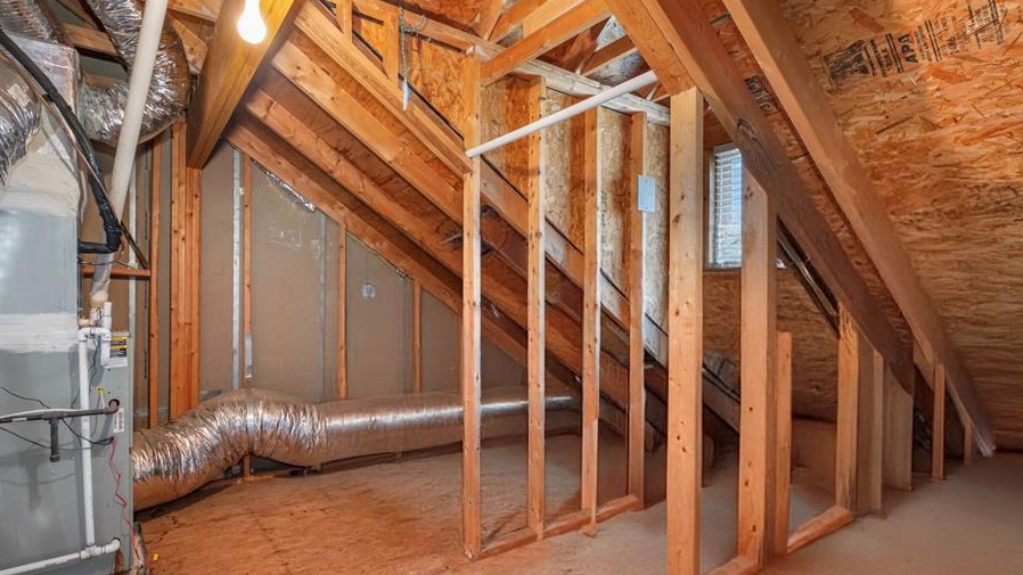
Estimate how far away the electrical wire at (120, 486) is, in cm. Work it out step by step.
Endpoints: (115, 436), (120, 536)
Actual size ~ 38.9 cm
Size in the image = sqrt((120 - 115)**2 + (536 - 436)**2) = 100 px
Focal length ~ 490 px
Depth = focal length * actual size / size in the image = 490 * 38.9 / 100 = 190.6 cm
